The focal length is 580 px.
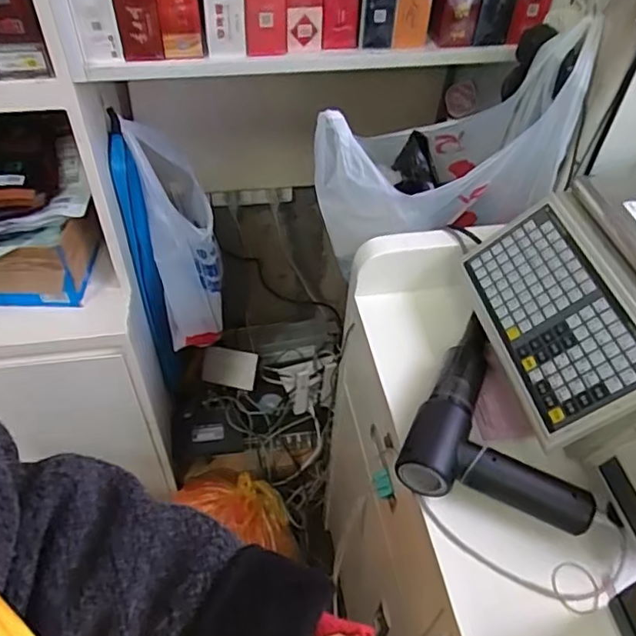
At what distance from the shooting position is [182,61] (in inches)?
28.05

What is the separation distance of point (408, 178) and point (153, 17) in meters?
0.363

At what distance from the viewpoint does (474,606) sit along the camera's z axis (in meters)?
0.550

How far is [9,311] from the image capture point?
0.910 meters

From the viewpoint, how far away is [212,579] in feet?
1.027

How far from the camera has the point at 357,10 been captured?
702mm

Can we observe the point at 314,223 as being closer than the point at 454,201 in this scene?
No

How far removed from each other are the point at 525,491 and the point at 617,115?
445 millimetres

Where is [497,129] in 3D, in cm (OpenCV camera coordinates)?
(23.5, -24.8, 76.6)

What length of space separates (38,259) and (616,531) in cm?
80.3

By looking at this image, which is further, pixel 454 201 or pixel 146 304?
pixel 146 304

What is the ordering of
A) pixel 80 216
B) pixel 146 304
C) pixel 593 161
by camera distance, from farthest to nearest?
pixel 146 304 > pixel 80 216 > pixel 593 161

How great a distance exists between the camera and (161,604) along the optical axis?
0.307 m

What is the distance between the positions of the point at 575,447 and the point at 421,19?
536 mm

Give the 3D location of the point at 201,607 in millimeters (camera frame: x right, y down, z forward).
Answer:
(-60, 149, 300)

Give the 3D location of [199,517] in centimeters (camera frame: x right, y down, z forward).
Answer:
(-7.0, 11.8, 34.5)

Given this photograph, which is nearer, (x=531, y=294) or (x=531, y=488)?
(x=531, y=488)

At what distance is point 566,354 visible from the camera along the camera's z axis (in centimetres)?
58.5

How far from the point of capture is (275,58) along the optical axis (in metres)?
0.728

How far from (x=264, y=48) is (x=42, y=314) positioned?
52.7cm

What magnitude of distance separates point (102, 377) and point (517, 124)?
743 millimetres

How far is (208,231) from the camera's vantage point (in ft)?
3.197

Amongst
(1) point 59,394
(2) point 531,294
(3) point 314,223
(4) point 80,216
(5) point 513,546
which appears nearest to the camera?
(5) point 513,546
